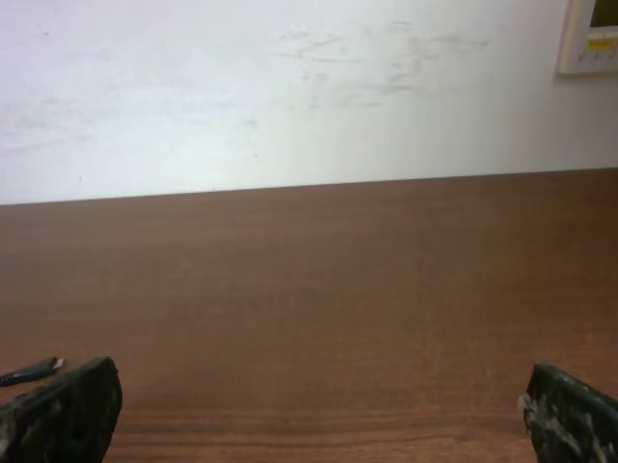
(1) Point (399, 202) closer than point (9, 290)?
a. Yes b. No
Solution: b
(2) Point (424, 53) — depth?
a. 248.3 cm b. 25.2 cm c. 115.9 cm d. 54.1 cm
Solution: d
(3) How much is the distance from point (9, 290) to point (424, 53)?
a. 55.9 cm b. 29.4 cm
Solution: a
